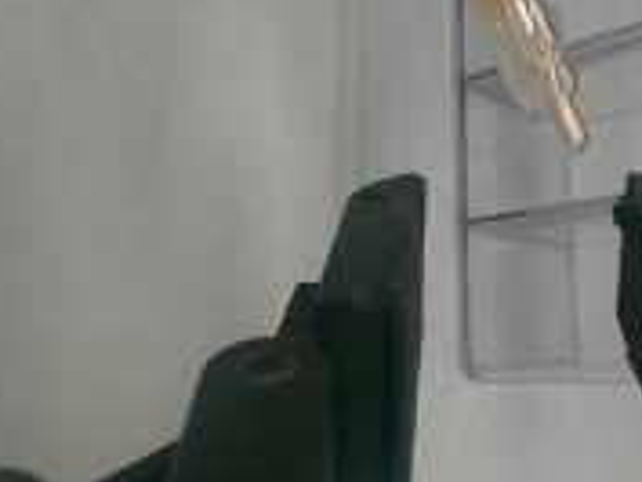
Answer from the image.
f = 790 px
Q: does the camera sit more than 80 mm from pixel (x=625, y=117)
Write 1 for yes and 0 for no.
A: 1
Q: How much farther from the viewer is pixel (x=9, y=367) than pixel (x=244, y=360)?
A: Depth difference is 71 mm.
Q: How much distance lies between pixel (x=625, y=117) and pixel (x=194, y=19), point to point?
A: Straight line: 105 mm.
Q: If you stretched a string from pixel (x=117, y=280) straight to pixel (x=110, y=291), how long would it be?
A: Roughly 2 mm.
